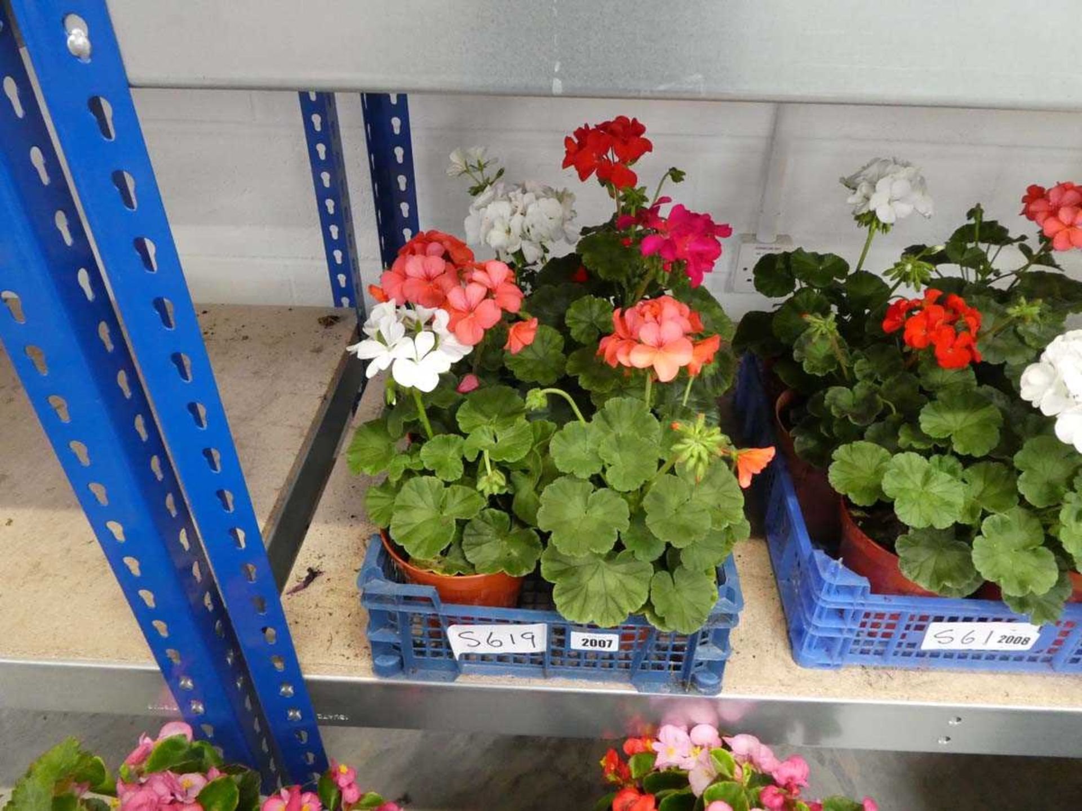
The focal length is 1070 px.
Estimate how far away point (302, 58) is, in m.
0.586
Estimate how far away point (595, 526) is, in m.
0.836
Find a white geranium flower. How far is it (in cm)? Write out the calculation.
Pixel: (522, 219)
Edge pixels: (465, 222), (573, 217)
Apparent size = √((573 − 465)² + (222 − 217)²) = 108 px
Physical size ≈ 10.2 cm
Depth = focal length × physical size ÷ apparent size = 1070 × 10.2 ÷ 108 = 101.1 cm
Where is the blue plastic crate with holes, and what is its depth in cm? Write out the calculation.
Pixel: (555, 646)
Edge pixels: (370, 623), (727, 655)
Apparent size = √((727 − 370)² + (655 − 623)²) = 358 px
Physical size ≈ 30.7 cm
Depth = focal length × physical size ÷ apparent size = 1070 × 30.7 ÷ 358 = 91.8 cm
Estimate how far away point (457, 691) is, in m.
0.945
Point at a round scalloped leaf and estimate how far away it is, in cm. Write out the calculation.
Pixel: (596, 585)
Edge pixels: (541, 574), (649, 592)
Apparent size = √((649 − 541)² + (592 − 574)²) = 109 px
Physical size ≈ 8.7 cm
Depth = focal length × physical size ÷ apparent size = 1070 × 8.7 ÷ 109 = 85.4 cm
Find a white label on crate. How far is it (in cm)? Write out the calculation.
Pixel: (979, 637)
Edge pixels: (921, 641), (1040, 634)
Apparent size = √((1040 − 921)² + (641 − 634)²) = 119 px
Physical size ≈ 10.1 cm
Depth = focal length × physical size ÷ apparent size = 1070 × 10.1 ÷ 119 = 90.8 cm
